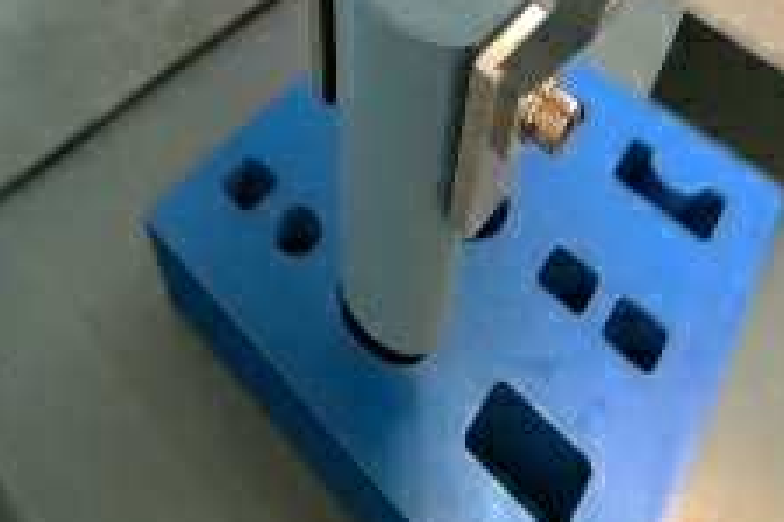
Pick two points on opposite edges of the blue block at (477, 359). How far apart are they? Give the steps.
Physical size ≈ 24.5 cm
Edges: (331, 483), (724, 152)
Size in the image = √((724 − 331)² + (483 − 152)²) = 514 px
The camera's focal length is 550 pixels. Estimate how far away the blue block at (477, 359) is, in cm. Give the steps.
Depth = focal length × physical size / size in the image = 550 × 24.5 / 514 = 26.2 cm
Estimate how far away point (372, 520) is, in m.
0.221
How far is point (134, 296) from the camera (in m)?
0.293
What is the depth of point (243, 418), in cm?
26.2
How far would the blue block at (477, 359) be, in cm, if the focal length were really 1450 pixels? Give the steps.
Depth = focal length × physical size / size in the image = 1450 × 24.5 / 514 = 69.1 cm
